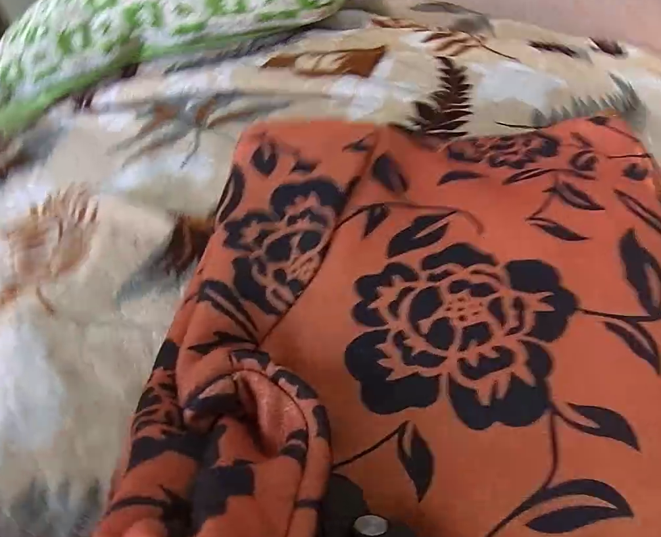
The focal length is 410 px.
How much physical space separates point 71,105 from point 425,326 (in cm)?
50.4

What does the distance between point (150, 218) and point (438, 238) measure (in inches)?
6.79

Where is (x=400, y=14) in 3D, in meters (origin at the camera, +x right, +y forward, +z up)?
(0.098, 0.432, 0.321)

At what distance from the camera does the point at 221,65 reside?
0.381 metres

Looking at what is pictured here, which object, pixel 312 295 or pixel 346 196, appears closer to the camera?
pixel 312 295

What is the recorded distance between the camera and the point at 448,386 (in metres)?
0.118

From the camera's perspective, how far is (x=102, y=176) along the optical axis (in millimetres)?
299

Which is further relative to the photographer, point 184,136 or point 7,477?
point 184,136

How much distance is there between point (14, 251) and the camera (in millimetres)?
258

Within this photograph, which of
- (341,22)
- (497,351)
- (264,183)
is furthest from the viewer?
(341,22)

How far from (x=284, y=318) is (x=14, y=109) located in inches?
20.48

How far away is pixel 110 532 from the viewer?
0.170 feet

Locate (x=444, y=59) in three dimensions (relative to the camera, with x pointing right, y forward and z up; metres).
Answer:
(0.116, 0.350, 0.207)

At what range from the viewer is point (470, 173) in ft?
0.578

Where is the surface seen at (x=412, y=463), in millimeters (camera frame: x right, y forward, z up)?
(25, 105, -54)

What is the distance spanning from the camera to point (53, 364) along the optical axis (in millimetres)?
170

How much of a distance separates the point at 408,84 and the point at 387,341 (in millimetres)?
272

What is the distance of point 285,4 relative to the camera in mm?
365

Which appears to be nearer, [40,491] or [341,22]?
[40,491]

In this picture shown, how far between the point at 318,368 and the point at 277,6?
0.399 meters

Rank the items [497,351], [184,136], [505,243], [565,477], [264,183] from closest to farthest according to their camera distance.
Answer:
[565,477]
[497,351]
[505,243]
[264,183]
[184,136]

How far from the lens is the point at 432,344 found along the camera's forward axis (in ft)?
0.413

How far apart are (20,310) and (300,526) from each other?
220mm
